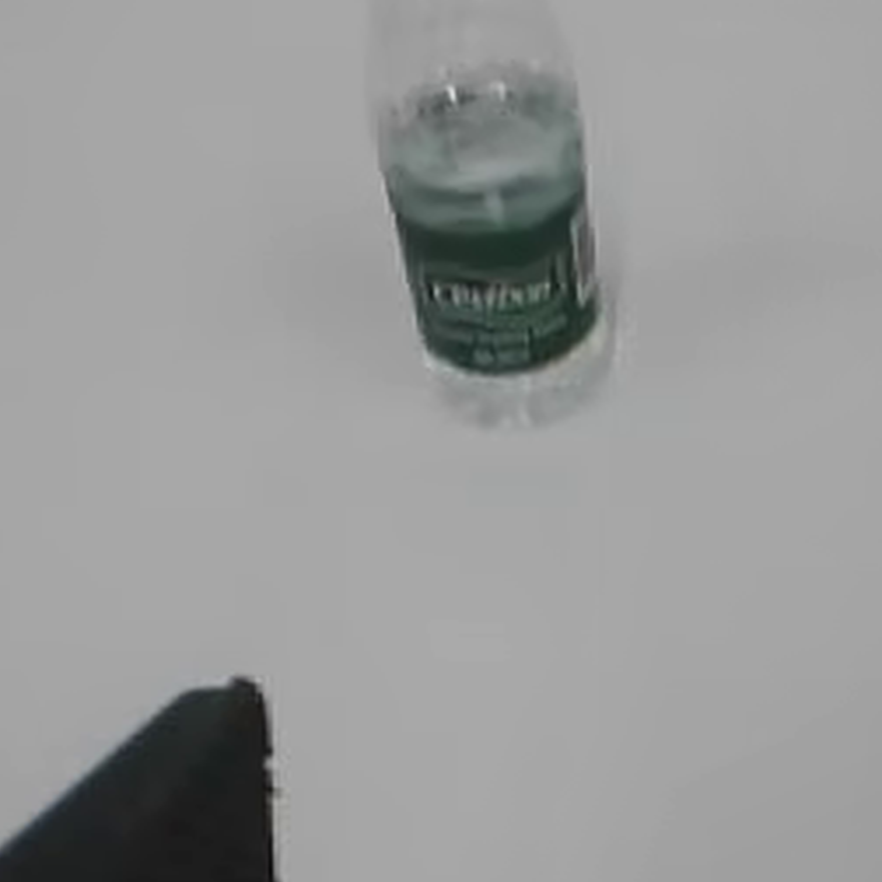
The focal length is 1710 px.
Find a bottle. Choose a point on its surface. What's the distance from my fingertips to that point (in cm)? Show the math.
Where the fingertips would meet: pixel (673, 748), depth ≈ 12.1 cm
Bottle: pixel (491, 138), depth ≈ 45.3 cm
Forward = object depth − fingertip depth = 45.3 − 12.1 = 33.2 cm
Right of the fingertips ≈ -5.1 cm
Down from the fingertips ≈ -9.2 cm
Straight-line distance = √(forward² + right² + down²) = √(33.2² + (-5.1)² + (-9.2)²) = 34.8 cm
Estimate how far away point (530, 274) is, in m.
0.471
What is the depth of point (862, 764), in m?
0.425
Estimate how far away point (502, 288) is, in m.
0.472
